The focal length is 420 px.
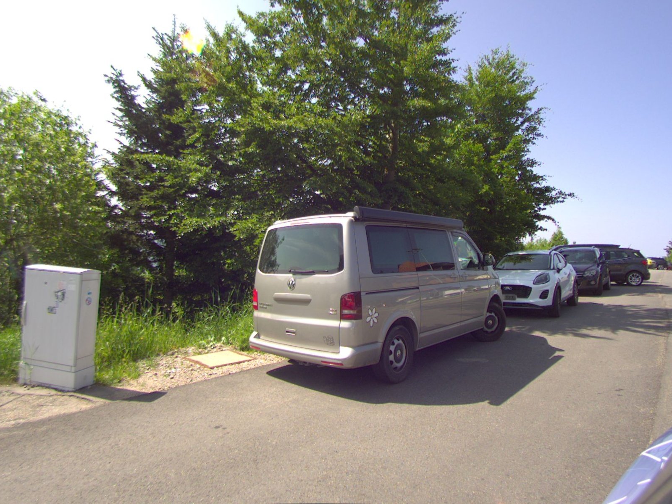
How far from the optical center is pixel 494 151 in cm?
1724

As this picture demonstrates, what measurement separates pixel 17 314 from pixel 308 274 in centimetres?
346

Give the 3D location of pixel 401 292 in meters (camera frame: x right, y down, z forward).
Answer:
(0.77, 0.47, 4.96)

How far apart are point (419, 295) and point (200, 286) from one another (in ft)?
30.5

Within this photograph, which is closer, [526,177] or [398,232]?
[398,232]

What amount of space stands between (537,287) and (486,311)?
11.0 ft

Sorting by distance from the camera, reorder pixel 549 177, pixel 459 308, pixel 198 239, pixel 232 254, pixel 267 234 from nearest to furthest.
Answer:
pixel 267 234
pixel 459 308
pixel 232 254
pixel 198 239
pixel 549 177

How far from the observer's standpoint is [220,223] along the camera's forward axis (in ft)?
30.4

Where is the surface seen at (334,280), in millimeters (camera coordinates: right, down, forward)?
(-18, 293, 4504)

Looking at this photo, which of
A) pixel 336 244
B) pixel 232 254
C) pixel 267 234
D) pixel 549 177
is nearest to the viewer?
pixel 336 244

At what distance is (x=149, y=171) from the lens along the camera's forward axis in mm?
10579

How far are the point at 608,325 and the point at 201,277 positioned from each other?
9.54m

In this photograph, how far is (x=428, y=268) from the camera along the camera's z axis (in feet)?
18.1

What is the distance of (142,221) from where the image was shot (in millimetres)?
11510

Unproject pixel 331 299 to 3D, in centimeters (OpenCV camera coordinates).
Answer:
(-5, 50, 454)

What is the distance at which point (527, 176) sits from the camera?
1717 cm

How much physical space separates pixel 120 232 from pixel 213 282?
9.59ft

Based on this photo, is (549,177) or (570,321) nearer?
(570,321)

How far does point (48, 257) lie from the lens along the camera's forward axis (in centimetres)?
971

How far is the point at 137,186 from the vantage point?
11.1 m

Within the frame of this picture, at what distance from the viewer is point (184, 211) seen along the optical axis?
978 cm

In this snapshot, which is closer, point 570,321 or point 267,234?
point 267,234

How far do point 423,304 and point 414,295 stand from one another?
22cm
